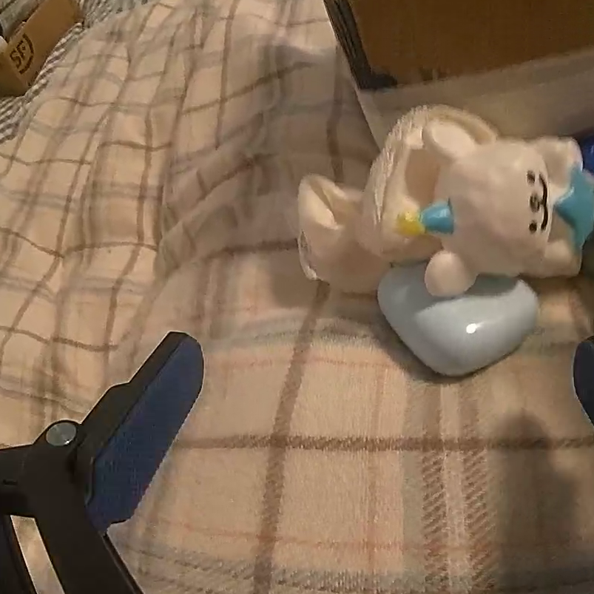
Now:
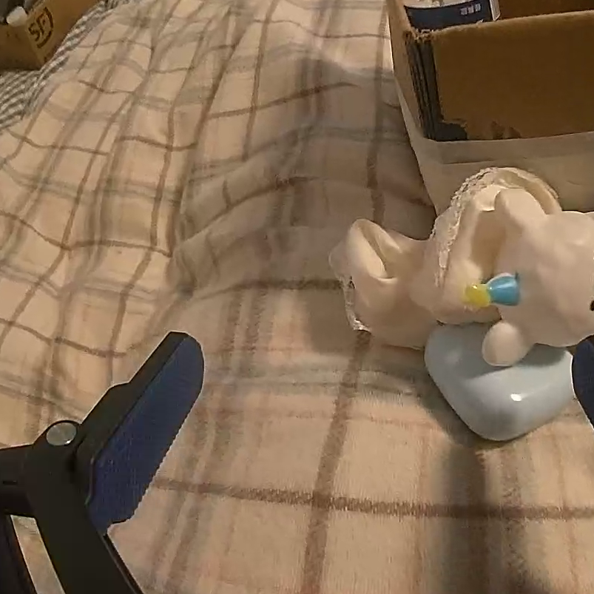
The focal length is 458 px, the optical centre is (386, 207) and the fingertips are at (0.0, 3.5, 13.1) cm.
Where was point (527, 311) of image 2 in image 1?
[467, 239]
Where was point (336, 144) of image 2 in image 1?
[298, 120]
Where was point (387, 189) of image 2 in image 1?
[348, 155]
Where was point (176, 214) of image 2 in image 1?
[159, 208]
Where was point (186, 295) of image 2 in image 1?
[166, 278]
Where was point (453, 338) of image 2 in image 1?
[401, 277]
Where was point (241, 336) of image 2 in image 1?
[210, 302]
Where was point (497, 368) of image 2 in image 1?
[442, 299]
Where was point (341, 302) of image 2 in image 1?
[298, 257]
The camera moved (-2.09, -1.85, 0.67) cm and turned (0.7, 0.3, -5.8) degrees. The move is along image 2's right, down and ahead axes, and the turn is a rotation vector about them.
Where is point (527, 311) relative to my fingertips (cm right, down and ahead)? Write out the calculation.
Same point in image 1: (467, 239)
Lens distortion: too large to triangulate
Estimated depth ≈ 13.1 cm
Right of the camera ≈ 4.3 cm
Down from the camera ≈ 3.1 cm
From the fingertips = (right, down, depth) - fingertips = (4.3, 3.1, 13.1) - (0.0, 3.5, 13.1) = (4.3, -0.4, 0.0) cm
Between the fingers? maybe
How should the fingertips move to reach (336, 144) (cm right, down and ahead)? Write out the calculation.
Same point in image 1: (298, 120)
Lens distortion: too large to triangulate
Estimated depth ≈ 26.9 cm
Right of the camera = (x - centre x) × depth / focal length = (336 - 386) × 26.9 / 458 = -2.9 cm
Down from the camera = (y - centre y) × depth / focal length = (144 - 207) × 26.9 / 458 = -3.7 cm
From the fingertips = (right, down, depth) - fingertips = (-2.9, -3.7, 26.9) - (0.0, 3.5, 13.1) = (-2.9, -7.2, 13.8) cm
Between the fingers? no
